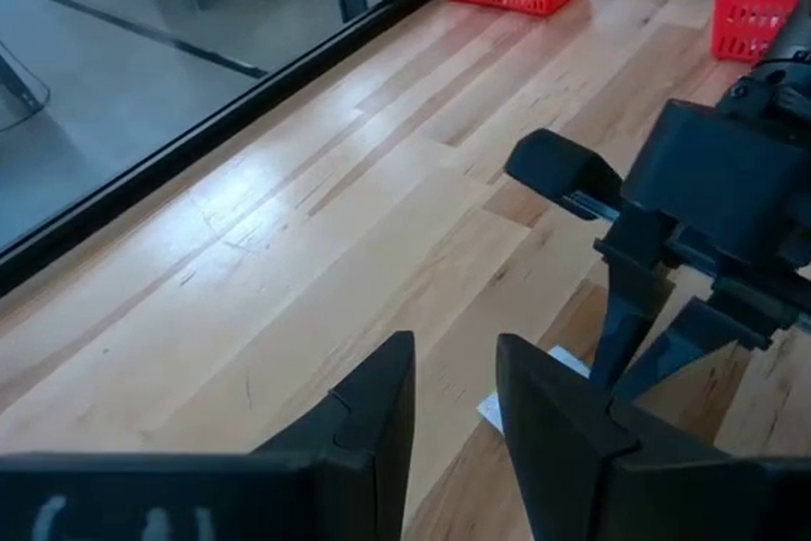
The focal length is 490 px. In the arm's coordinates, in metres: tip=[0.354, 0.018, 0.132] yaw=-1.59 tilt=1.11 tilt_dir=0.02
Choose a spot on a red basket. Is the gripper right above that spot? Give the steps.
Red basket: pixel (742, 21)
Where the gripper would land: (469, 532)
Error right in the image ≈ 0.234 m
Error up in the image ≈ 0.334 m
Image right, in the arm's axes = (cos(yaw), sin(yaw)) = (cos(-1.59), sin(-1.59)) = (-0.019, -1.000)
Image up, in the arm's axes = (-sin(yaw), cos(yaw)) = (1.000, -0.019)
Move = error right × image right + error up × image up = 0.234 × (-0.019, -1.000) + 0.334 × (1.000, -0.019) = (0.330, -0.240) m
Target = tip + move = (0.354, 0.018) + (0.330, -0.240) = (0.684, -0.222) m
Distance to move = √(0.330² + (-0.240)²) = 0.408 m
Lined up (within 0.02 m)? 0.408 ≥ 0.02, so no
